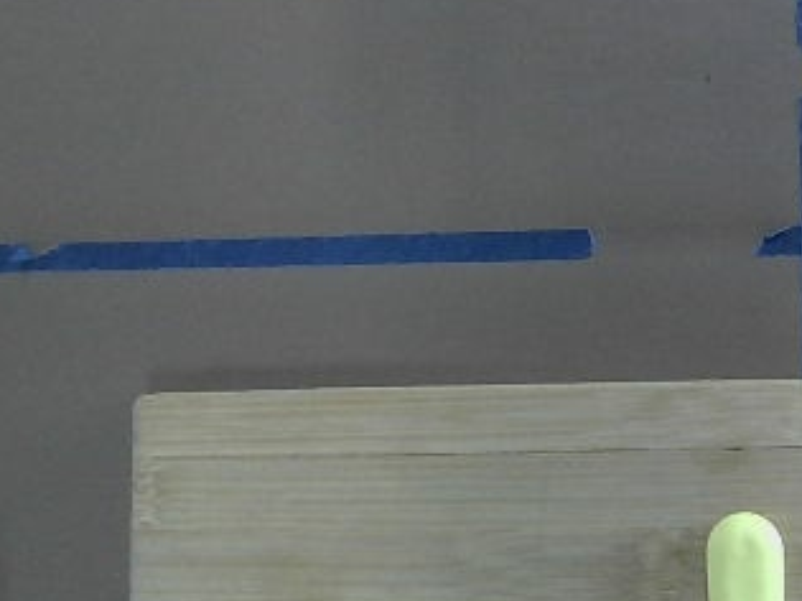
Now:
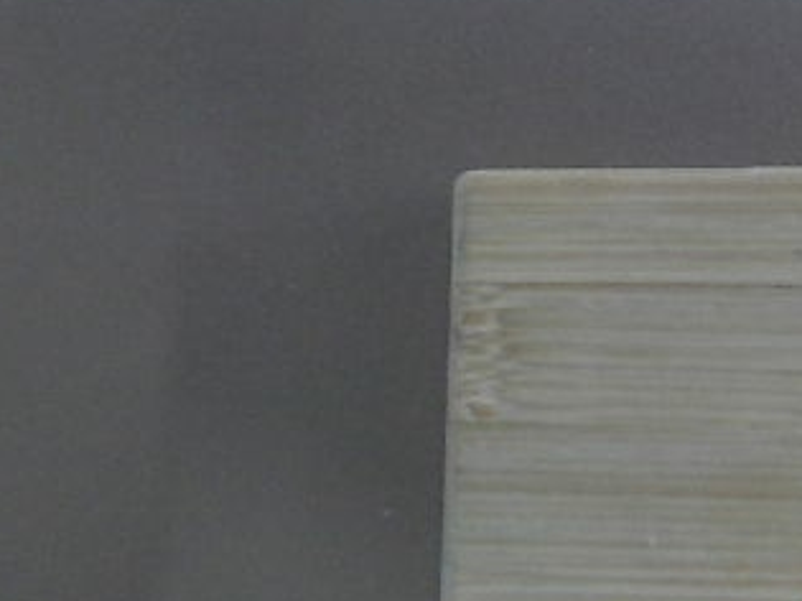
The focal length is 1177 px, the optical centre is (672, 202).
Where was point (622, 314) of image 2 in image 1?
[215, 472]
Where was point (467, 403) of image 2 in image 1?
[139, 521]
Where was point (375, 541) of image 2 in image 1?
[111, 591]
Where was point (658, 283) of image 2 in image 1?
[233, 455]
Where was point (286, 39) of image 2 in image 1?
[59, 316]
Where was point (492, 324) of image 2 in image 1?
[150, 479]
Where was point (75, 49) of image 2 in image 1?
out of view
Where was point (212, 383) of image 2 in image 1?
[26, 507]
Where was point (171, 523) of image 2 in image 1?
[8, 583]
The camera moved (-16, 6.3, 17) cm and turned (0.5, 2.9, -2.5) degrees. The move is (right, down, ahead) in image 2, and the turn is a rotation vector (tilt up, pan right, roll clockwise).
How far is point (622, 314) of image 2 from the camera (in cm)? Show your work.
In image 1: (215, 472)
Lens distortion: small
Corrected for the turn = (215, 472) rotated by (-0.5, -2.9, 2.5) degrees = (132, 467)
Disparity in x = 132 - 622 = -490 px
Pixels from centre = 132 - 672 = -540 px
Depth = (focal length * move right - pixels from centre * move ahead) / disparity = (1177 * (-16) - (-540) * 17) / (-490) = (-18832 - (-9180)) / (-490) = -9652 / (-490) = 19.7 cm
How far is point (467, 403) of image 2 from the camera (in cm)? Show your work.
In image 1: (139, 521)
Lens distortion: small
Corrected for the turn = (139, 521) rotated by (-0.5, -2.9, 2.5) degrees = (50, 515)
Disparity in x = 50 - 467 = -417 px
Pixels from centre = 50 - 672 = -622 px
Depth = (focal length * move right - pixels from centre * move ahead) / disparity = (1177 * (-16) - (-622) * 17) / (-417) = (-18832 - (-10574)) / (-417) = -8258 / (-417) = 19.8 cm
